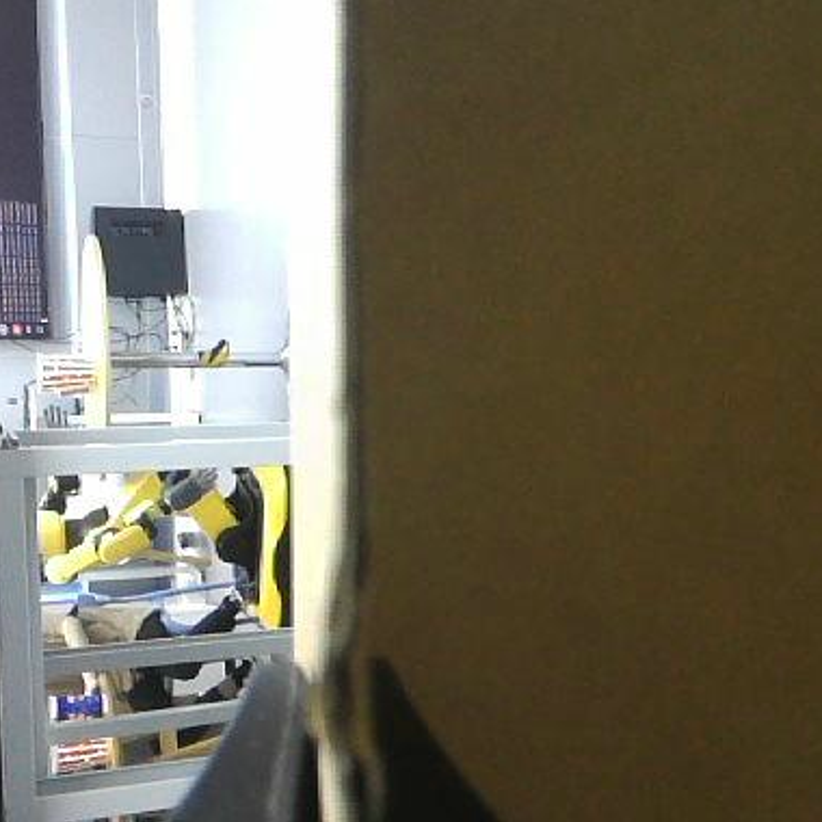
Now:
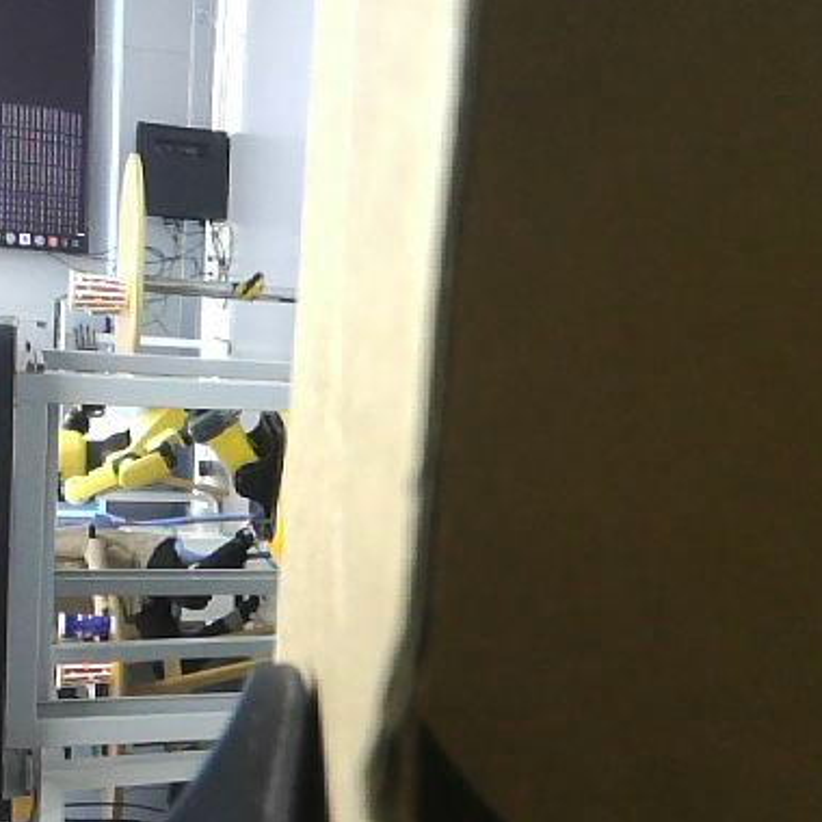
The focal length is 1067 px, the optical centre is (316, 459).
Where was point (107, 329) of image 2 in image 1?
[76, 411]
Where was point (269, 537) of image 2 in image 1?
[255, 600]
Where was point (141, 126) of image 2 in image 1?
[96, 210]
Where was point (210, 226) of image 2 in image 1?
[172, 301]
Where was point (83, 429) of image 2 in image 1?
[60, 509]
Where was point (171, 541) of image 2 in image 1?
[158, 614]
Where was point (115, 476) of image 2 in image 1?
[96, 553]
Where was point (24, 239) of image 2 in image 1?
out of view
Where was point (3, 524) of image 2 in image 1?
out of view
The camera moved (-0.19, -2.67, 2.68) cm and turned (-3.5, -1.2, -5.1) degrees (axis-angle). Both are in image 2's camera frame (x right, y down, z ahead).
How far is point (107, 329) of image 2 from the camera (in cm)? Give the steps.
Same point in image 1: (76, 411)
Lens distortion: small
Without the rotation = (76, 411) rotated by (3.5, 1.2, 5.1) degrees = (106, 326)
Disparity in y = 326 - 329 = -3 px, too small to triangulate
Depth ≈ 367.5 cm
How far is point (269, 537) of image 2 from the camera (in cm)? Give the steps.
Same point in image 1: (255, 600)
Lens distortion: small
Without the rotation = (255, 600) rotated by (3.5, 1.2, 5.1) degrees = (268, 529)
Disparity in y = 529 - 537 = -8 px, too small to triangulate
Depth ≈ 364.2 cm
